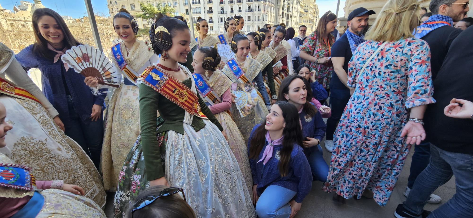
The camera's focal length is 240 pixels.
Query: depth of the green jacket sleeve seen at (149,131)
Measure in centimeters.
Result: 121 centimeters or so.
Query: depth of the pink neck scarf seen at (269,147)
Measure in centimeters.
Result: 170 centimeters or so.
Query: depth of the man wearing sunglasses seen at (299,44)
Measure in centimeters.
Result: 432 centimeters or so.
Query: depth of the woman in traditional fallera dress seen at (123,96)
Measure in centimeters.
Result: 186 centimeters or so.
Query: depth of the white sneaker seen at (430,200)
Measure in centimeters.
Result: 194 centimeters or so.
